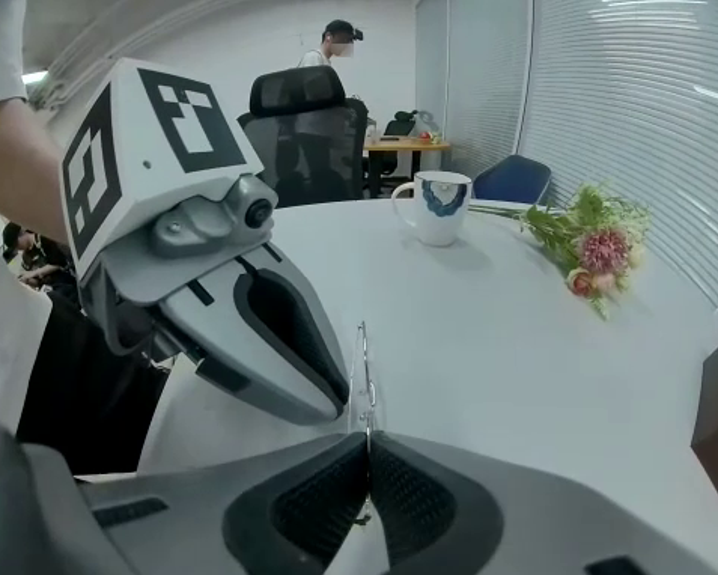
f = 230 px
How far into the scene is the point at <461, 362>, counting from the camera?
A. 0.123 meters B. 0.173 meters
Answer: B
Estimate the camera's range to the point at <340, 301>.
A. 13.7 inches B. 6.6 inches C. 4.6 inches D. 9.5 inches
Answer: D
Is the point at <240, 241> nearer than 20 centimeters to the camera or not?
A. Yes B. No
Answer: A
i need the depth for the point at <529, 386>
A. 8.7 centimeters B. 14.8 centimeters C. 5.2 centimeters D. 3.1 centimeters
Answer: B
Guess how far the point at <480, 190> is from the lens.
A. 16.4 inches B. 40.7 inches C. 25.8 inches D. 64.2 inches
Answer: B
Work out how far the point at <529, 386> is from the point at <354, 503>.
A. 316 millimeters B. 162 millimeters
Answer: B
